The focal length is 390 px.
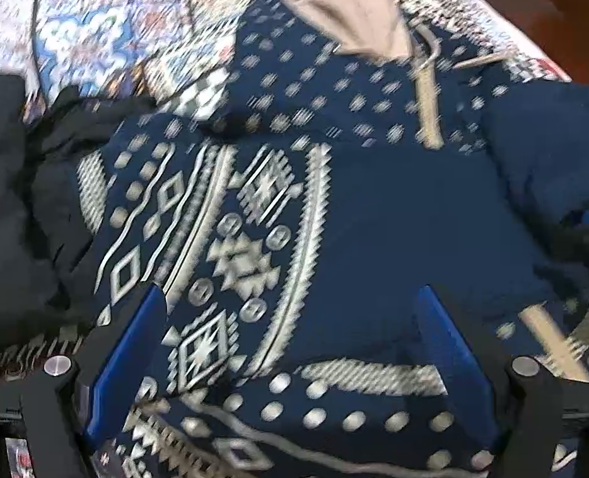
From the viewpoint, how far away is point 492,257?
0.218 m

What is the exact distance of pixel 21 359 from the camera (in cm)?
22.1

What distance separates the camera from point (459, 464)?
5.38 inches

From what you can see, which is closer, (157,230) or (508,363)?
(508,363)

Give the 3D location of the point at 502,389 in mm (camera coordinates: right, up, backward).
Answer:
(44, -34, -70)

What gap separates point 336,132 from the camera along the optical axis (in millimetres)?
259

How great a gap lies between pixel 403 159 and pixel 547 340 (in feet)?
0.501

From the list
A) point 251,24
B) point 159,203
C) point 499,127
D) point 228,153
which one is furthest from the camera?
point 251,24

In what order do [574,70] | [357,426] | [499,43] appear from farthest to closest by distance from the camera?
[574,70] → [499,43] → [357,426]

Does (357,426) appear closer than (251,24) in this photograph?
Yes

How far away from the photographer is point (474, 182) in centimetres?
25.4

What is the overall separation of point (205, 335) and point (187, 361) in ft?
0.055

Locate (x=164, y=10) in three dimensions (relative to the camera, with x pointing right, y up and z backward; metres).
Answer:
(-0.174, 0.297, -0.426)

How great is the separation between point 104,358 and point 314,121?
0.223 metres

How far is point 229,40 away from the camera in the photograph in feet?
1.040

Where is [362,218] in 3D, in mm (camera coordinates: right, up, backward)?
(42, 12, -233)

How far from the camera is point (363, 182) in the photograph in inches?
9.61

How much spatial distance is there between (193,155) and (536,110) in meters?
0.267

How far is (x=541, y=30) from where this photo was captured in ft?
4.284

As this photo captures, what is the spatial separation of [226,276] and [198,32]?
355 mm

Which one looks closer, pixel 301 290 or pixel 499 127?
pixel 301 290

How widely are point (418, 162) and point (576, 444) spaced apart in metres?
0.205

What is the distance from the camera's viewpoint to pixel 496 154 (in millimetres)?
268
